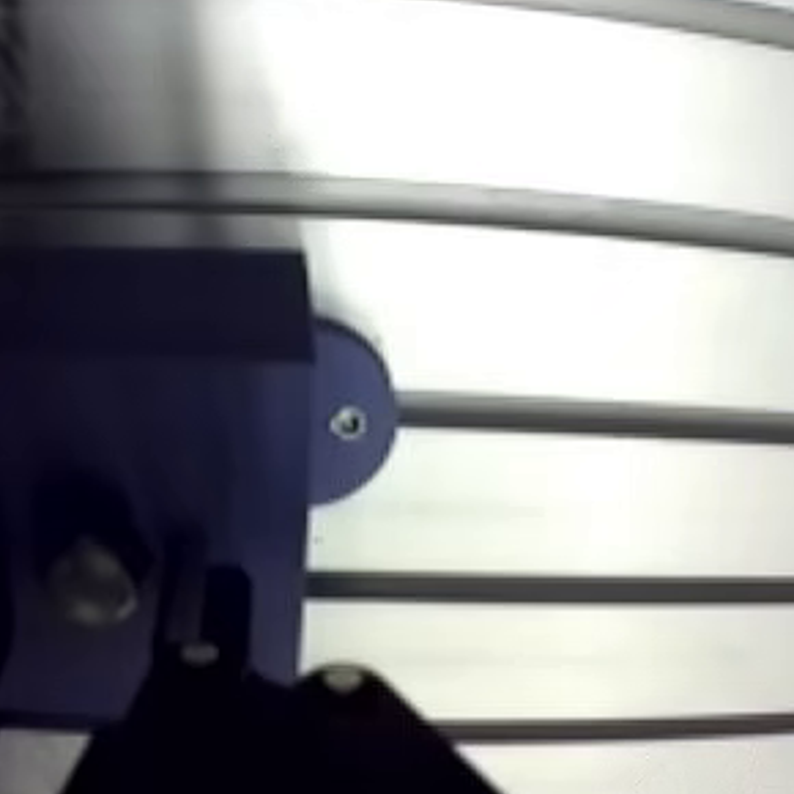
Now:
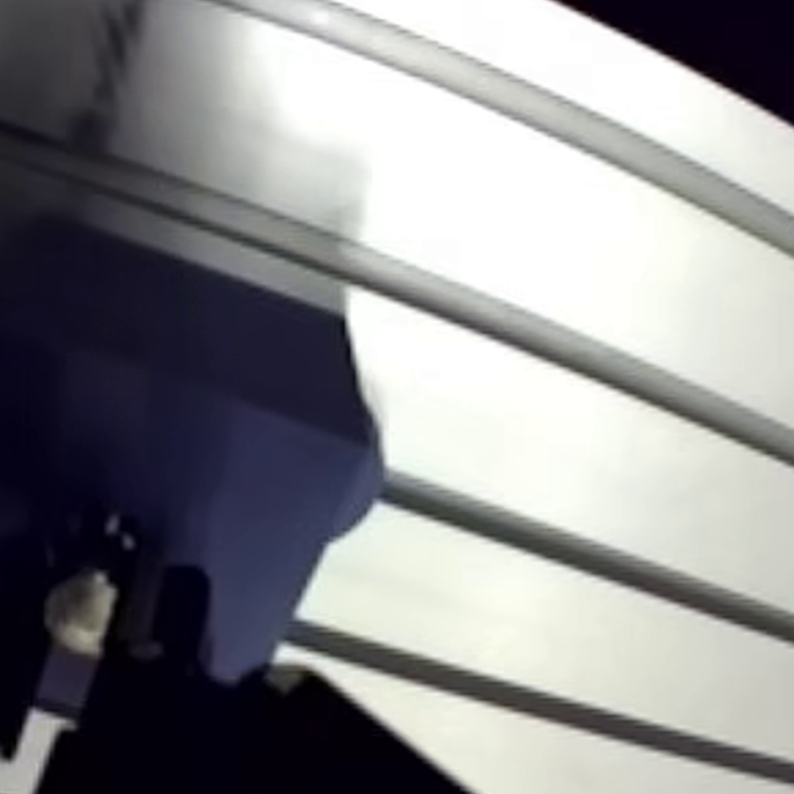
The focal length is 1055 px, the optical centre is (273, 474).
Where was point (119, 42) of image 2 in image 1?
[10, 60]
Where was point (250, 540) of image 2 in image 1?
[260, 499]
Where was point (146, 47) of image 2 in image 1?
[37, 55]
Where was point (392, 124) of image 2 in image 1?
[300, 45]
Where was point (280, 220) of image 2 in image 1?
[227, 177]
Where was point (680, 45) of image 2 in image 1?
out of view
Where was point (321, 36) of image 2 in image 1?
out of view
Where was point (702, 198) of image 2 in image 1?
[646, 15]
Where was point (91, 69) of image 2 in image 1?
out of view
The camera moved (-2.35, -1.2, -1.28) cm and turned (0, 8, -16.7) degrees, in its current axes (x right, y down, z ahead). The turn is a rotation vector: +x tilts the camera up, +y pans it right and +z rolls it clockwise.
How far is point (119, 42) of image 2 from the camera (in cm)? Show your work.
Match in image 1: (10, 60)
Lens distortion: too large to triangulate
Estimated depth ≈ 21.3 cm
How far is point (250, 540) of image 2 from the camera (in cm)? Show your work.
Match in image 1: (260, 499)
Lens distortion: small
With the camera's turn undone = (260, 499) rotated by (0, -8, 16.7) degrees = (107, 473)
Disparity in x = 107 − 250 = -143 px
Pixels from centre = 107 − 273 = -166 px
Depth = (focal length × move right − pixels from centre × move ahead) / disparity = (1055 × (-2.35) − (-166) × (-1.28)) / (-143) = (-2479.25 − 212.48) / (-143) = -2691.73 / (-143) = 18.8 cm
